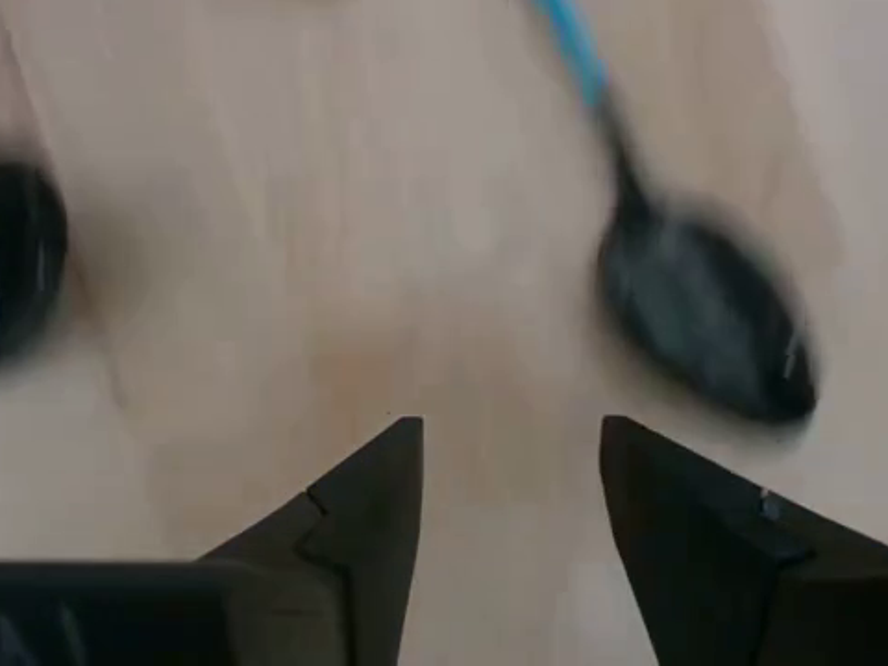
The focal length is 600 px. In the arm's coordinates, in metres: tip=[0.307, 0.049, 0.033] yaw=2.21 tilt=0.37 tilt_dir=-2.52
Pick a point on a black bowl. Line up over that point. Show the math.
Black bowl: at (707, 324)
Spot straight below the gripper: (494, 410)
Gap right in the image ≈ 0.045 m
Gap up in the image ≈ 0.022 m
Image right, in the arm's axes = (cos(yaw), sin(yaw)) = (cos(2.21), sin(2.21)) = (-0.597, 0.803)
Image up, in the arm's axes = (-sin(yaw), cos(yaw)) = (-0.803, -0.597)
Move = gap right × image right + gap up × image up = 0.045 × (-0.597, 0.803) + 0.022 × (-0.803, -0.597) = (-0.045, 0.023) m
Target = tip + move = (0.307, 0.049) + (-0.045, 0.023) = (0.262, 0.072) m
Length of the move = √((-0.045)² + 0.023²) = 0.051 m
Lined up to begin with (within 0.02 m)? 0.051 ≥ 0.02, so no
